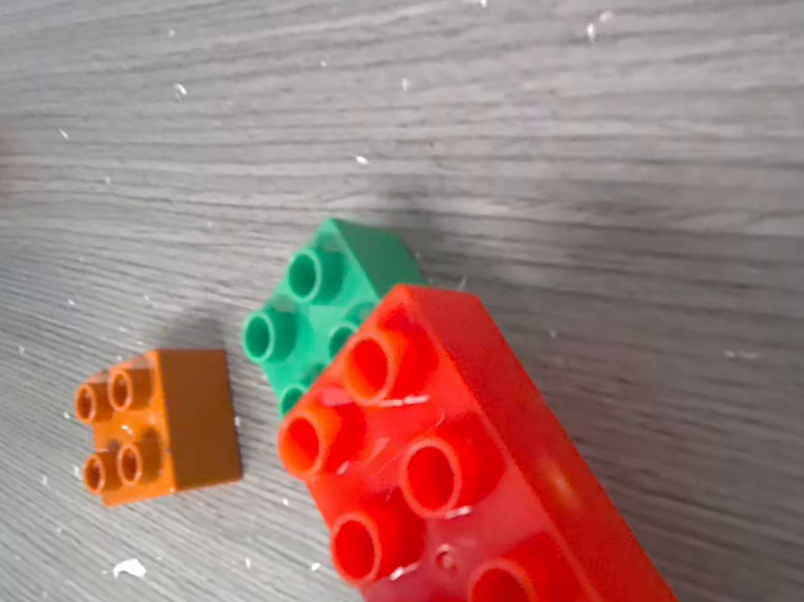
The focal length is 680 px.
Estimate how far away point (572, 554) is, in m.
0.086
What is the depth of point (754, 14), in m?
0.101
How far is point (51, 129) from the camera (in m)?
0.220
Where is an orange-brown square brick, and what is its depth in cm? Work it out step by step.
Pixel: (156, 407)
Edges: (93, 433), (233, 414)
Span in pixels = sqrt((233 - 93)**2 + (433 - 414)**2) = 141 px
Physical span ~ 3.6 cm
Depth = focal length * physical span / span in pixels = 680 * 3.6 / 141 = 17.4 cm
